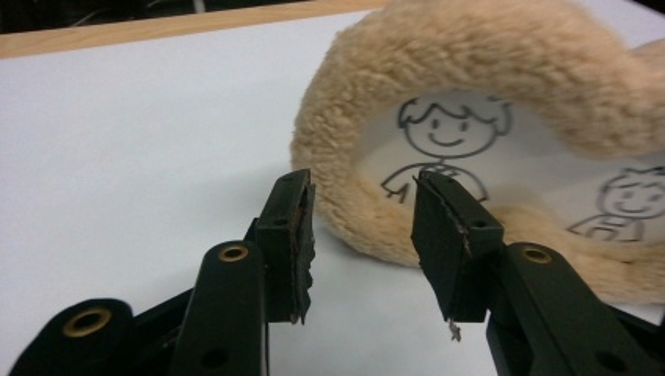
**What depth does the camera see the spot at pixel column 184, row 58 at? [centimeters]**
approx. 30.0 cm

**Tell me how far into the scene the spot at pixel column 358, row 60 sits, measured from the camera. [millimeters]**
approx. 122 mm

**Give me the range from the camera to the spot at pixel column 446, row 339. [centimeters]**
approx. 15.9 cm

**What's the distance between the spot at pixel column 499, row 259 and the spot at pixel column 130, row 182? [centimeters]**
approx. 20.7 cm

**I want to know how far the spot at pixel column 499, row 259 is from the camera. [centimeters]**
approx. 7.4 cm

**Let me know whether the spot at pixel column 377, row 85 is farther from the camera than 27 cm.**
nope

